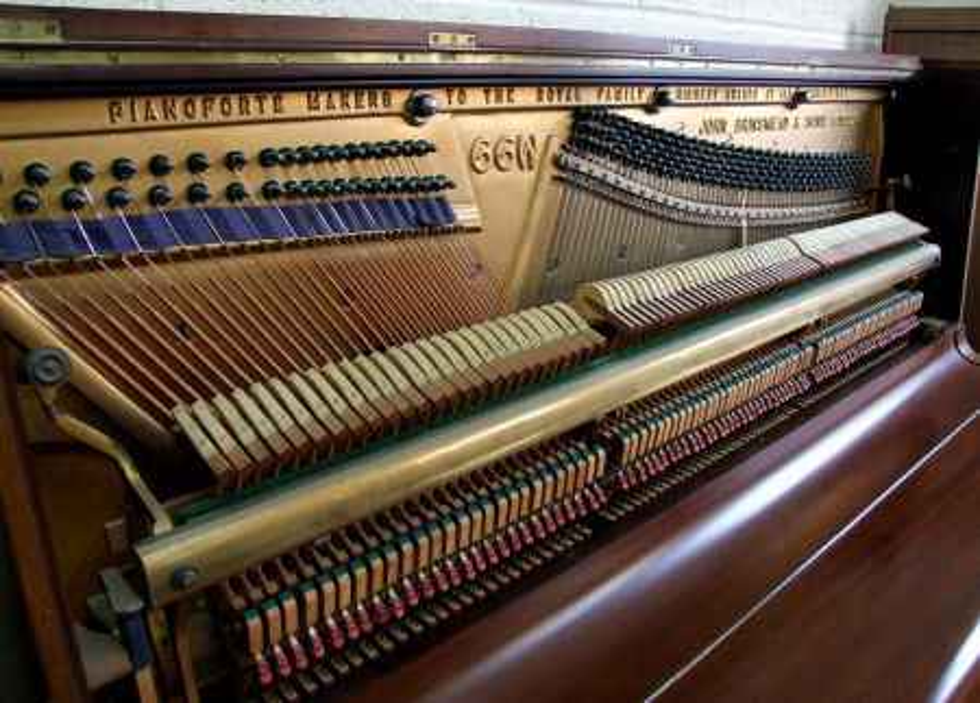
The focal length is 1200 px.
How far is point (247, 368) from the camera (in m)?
1.345
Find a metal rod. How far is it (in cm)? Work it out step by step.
Pixel: (495, 434)
Edges: (149, 577), (933, 251)
Size in the image = √((933 − 149)² + (577 − 251)²) = 849 px
Actual size ≈ 96.0 cm
Depth = focal length × actual size / size in the image = 1200 × 96.0 / 849 = 135.7 cm
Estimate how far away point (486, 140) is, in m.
1.585
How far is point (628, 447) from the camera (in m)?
1.613
